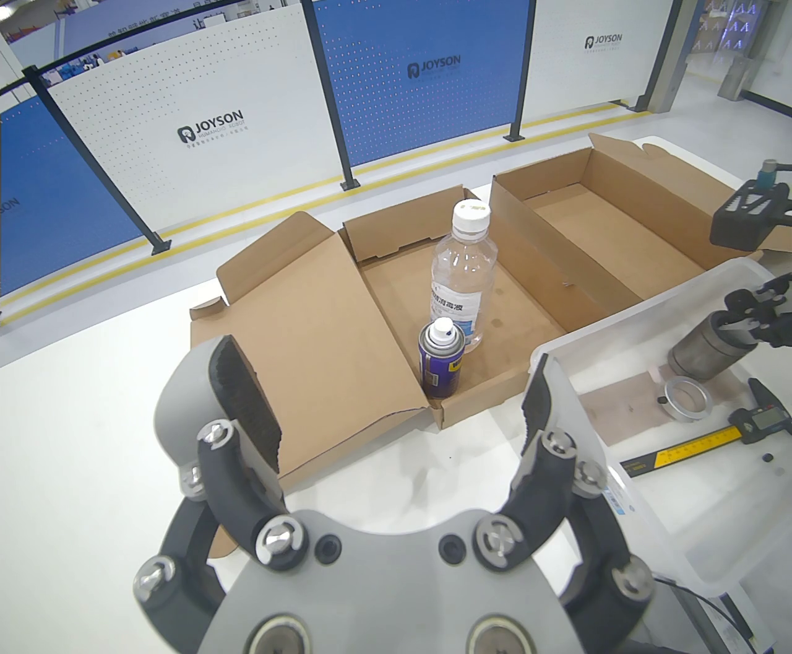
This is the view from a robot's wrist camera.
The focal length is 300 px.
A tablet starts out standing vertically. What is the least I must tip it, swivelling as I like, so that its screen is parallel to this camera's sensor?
53 deg.
